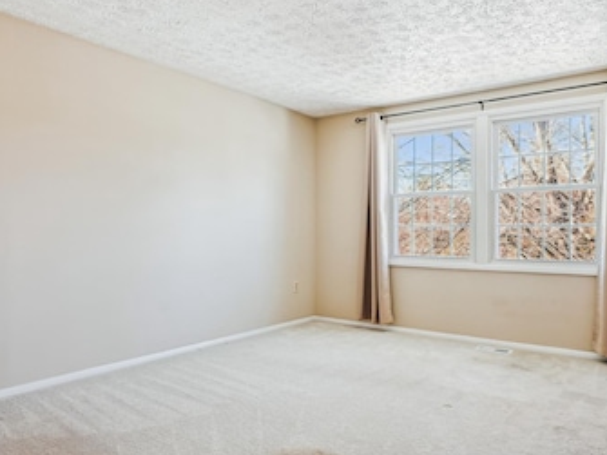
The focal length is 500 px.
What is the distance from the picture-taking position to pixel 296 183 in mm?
5431

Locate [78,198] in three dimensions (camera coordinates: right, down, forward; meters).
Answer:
(-1.56, -0.20, 3.50)

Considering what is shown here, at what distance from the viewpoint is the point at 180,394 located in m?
3.12

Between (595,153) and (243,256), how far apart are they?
321cm

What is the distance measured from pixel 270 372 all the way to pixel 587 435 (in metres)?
2.02

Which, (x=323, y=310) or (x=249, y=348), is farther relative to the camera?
(x=323, y=310)

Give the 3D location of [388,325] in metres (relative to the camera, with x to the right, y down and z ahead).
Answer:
(0.88, 1.01, 5.09)

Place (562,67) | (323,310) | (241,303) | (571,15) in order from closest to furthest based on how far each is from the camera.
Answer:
(571,15), (562,67), (241,303), (323,310)

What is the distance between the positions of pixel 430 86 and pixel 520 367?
2491 mm

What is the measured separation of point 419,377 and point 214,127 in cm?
274

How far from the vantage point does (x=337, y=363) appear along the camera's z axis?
12.6 feet

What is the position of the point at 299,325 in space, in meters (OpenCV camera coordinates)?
(-0.04, 1.05, 5.31)

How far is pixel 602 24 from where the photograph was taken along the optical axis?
310 centimetres

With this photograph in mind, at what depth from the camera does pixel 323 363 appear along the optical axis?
152 inches

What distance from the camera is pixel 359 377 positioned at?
3475 mm

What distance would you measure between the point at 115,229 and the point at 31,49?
4.25 ft

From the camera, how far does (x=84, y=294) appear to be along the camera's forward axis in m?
3.52

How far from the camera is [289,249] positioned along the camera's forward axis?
532cm

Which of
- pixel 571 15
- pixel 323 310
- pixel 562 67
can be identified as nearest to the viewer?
pixel 571 15

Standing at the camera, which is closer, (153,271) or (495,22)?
(495,22)

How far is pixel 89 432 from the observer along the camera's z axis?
2558 millimetres

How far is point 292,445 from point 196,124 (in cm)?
289

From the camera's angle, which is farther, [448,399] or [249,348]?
[249,348]
